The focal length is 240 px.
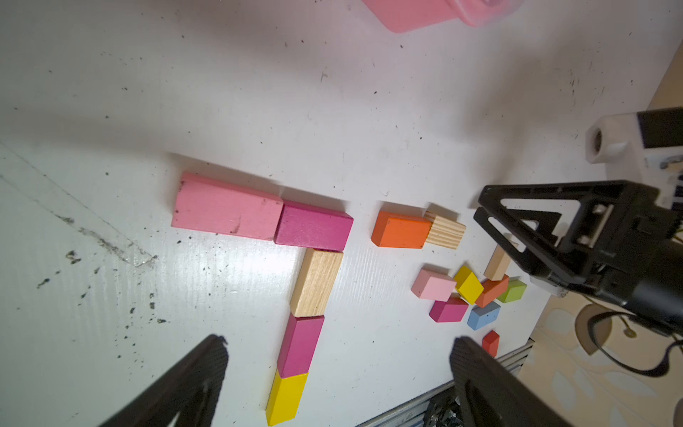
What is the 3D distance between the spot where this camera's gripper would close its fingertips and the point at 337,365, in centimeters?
21.2

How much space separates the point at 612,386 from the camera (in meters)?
0.52

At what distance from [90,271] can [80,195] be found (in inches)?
1.71

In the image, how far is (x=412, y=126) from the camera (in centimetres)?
21.1

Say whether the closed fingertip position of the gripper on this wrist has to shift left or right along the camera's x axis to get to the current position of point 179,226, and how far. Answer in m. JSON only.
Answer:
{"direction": "left", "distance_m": 0.094}

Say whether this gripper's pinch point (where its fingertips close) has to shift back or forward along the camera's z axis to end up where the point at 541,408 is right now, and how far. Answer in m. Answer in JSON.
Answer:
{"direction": "back", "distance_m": 0.035}

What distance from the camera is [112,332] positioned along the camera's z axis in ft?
0.50

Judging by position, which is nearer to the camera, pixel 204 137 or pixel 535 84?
pixel 204 137

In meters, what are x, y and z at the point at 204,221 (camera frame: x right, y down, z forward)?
(-0.082, 0.005, 0.143)

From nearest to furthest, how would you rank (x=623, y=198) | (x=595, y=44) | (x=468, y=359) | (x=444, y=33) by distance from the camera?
(x=468, y=359) → (x=623, y=198) → (x=444, y=33) → (x=595, y=44)

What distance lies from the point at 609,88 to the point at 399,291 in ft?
1.43

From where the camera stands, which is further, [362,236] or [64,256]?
[362,236]

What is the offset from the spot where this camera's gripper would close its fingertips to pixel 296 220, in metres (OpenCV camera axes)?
(-0.032, -0.045, 0.077)

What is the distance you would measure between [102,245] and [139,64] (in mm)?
96

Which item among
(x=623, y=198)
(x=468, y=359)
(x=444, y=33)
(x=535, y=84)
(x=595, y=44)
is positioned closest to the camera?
(x=468, y=359)

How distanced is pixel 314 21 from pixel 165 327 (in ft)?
0.71

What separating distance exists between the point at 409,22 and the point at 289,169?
11.8 centimetres

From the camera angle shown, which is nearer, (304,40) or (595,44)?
(304,40)

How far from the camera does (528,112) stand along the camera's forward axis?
11.19 inches

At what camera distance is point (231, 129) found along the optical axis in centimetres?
14.7

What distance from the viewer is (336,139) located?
181 mm

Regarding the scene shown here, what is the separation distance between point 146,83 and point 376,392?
39.6 cm

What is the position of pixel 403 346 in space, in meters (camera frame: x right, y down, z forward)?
(0.087, 0.172, 0.328)

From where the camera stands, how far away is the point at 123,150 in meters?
0.13

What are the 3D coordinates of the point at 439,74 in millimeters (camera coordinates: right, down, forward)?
(86, -112, 205)

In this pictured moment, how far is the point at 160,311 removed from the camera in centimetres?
16.3

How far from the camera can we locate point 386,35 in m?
0.17
